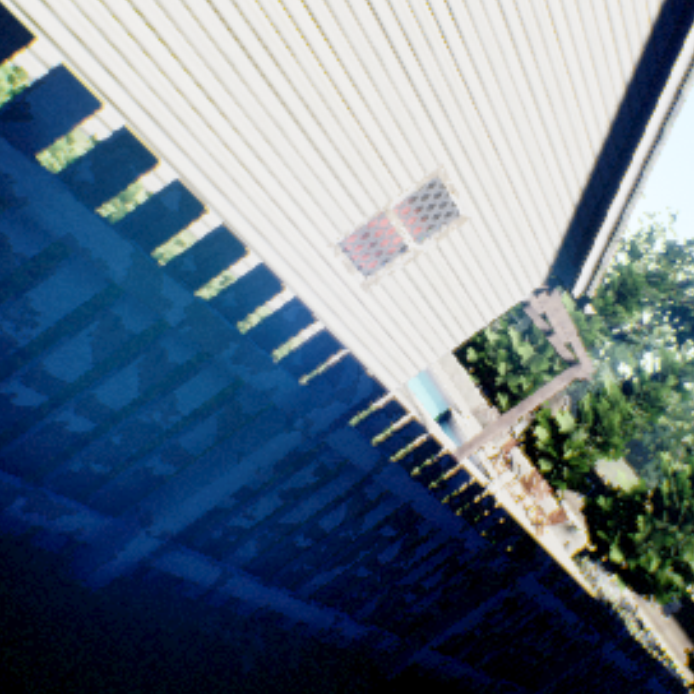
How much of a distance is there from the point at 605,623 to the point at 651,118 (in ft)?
18.9

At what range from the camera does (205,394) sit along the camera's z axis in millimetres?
2754

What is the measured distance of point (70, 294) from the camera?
2.26 m

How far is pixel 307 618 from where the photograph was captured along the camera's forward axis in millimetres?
4180

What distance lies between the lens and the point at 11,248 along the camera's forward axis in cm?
209

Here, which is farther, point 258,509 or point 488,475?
point 488,475

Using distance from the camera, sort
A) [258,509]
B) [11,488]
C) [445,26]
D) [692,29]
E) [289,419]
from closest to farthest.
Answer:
[11,488] < [289,419] < [258,509] < [445,26] < [692,29]

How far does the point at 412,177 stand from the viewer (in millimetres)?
8982

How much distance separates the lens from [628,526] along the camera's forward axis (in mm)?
35267

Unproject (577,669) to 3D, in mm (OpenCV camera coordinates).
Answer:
(2194, 3017, 7630)

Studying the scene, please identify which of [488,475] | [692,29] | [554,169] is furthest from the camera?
[488,475]

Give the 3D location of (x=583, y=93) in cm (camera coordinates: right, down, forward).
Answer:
(276, -296, 910)

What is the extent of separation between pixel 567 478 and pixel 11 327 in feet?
128

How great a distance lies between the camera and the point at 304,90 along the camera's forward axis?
7.69 metres

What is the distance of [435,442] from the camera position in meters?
3.60

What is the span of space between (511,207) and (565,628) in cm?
532

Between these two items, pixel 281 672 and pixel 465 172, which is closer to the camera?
pixel 281 672

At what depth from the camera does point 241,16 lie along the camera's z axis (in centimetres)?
694

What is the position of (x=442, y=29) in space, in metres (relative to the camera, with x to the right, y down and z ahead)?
(0.96, -3.11, 7.78)

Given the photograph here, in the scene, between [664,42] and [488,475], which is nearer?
[664,42]

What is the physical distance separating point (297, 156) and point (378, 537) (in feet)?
16.7

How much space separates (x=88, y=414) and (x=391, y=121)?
6.39 m

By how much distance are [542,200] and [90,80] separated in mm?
5632
